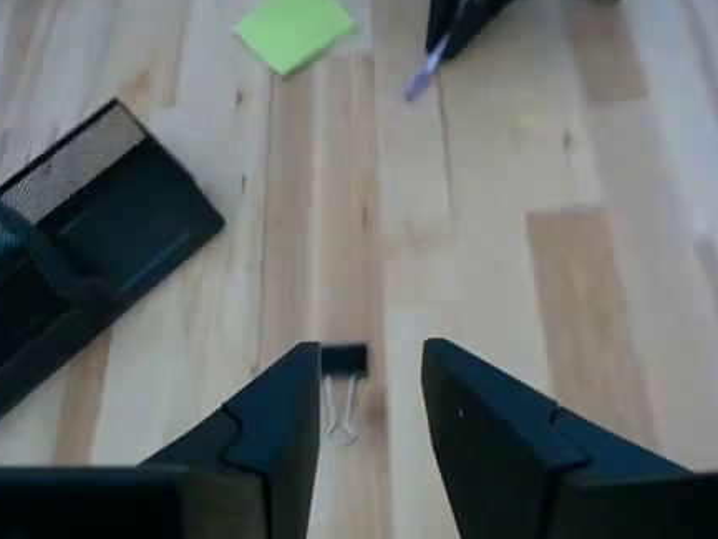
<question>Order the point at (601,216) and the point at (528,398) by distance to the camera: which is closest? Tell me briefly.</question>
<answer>It's the point at (528,398).</answer>
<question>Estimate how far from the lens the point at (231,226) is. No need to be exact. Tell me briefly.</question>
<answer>It's roughly 14 inches from the lens.</answer>
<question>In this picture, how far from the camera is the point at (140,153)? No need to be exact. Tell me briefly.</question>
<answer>About 15 inches.</answer>
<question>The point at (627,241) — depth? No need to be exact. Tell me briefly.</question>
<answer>13 inches from the camera.</answer>
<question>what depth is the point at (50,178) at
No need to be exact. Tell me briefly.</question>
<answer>The point at (50,178) sits about 14 inches away.</answer>
